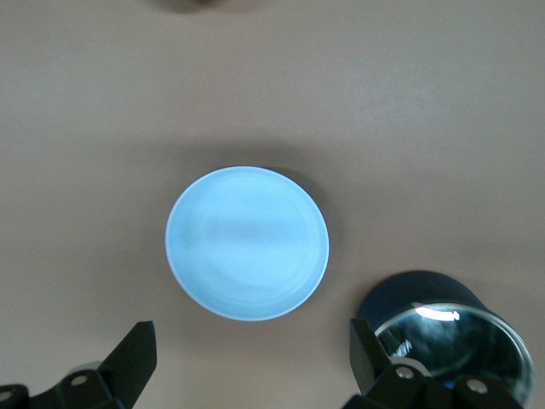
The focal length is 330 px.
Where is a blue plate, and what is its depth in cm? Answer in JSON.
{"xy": [249, 242], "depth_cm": 41.8}
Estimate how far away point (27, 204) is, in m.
0.45
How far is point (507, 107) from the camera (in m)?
0.35
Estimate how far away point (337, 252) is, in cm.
41.1
